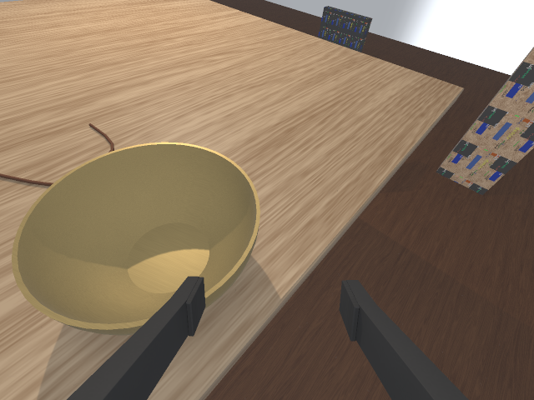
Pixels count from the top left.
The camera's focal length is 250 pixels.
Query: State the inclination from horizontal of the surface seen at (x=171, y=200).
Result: 43°
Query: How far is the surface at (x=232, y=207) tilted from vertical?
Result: 35°
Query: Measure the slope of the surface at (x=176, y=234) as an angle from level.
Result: 0°
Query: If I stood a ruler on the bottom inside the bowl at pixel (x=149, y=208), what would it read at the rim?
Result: 6.7 cm
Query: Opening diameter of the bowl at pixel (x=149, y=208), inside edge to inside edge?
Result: 15.4 cm
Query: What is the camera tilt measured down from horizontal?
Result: 49°
